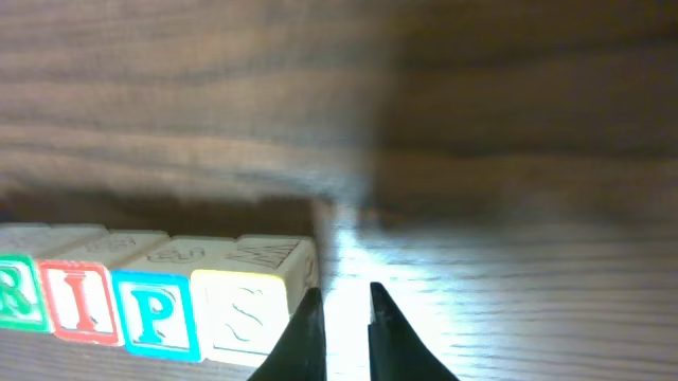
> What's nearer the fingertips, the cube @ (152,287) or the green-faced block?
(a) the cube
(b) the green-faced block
a
